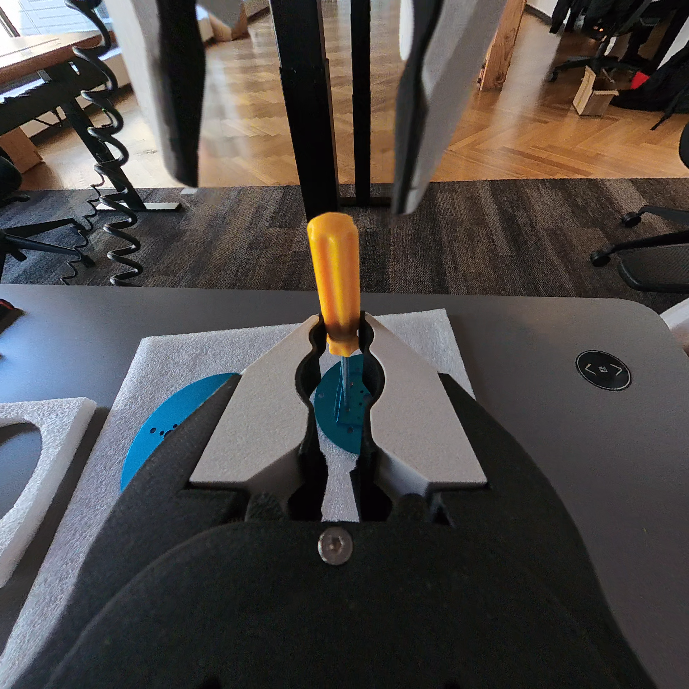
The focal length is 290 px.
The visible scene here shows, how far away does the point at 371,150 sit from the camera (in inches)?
83.87

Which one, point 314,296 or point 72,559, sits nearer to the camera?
point 72,559

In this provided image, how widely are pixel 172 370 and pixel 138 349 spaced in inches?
1.93

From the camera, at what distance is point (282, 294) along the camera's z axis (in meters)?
0.29

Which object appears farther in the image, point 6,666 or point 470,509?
point 6,666

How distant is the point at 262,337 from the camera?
259 millimetres

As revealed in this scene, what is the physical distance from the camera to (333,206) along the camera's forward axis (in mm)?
621

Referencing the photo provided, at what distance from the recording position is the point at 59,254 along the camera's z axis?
63.26 inches

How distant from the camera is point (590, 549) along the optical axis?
0.514 feet

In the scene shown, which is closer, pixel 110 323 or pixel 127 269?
pixel 110 323

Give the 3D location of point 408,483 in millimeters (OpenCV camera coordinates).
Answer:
(15, 32, 66)

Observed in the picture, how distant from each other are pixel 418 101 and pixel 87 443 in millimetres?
290

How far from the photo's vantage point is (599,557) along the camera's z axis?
0.506 ft

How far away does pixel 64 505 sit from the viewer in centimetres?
19.3

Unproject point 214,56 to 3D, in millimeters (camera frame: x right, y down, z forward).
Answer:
(-2004, -4437, 4454)

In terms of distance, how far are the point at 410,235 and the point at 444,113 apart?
1552 mm

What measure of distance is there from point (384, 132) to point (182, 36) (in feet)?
9.23
